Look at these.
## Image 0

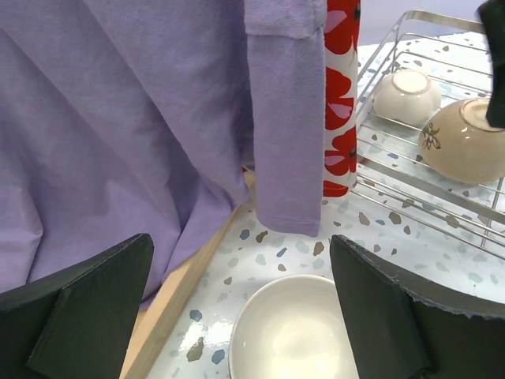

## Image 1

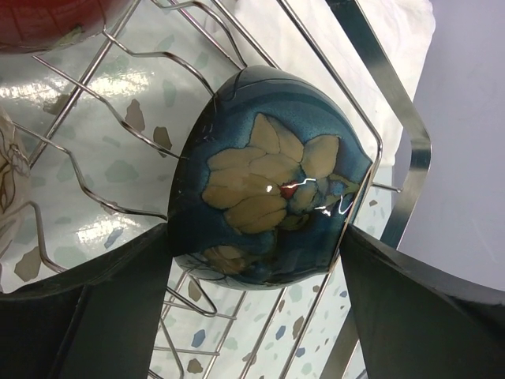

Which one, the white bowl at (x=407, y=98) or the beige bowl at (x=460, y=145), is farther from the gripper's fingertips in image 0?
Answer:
The white bowl
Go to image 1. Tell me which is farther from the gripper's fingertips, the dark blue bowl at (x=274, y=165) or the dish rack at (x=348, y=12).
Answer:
The dish rack
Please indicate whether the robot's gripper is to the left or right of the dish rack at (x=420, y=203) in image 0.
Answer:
Left
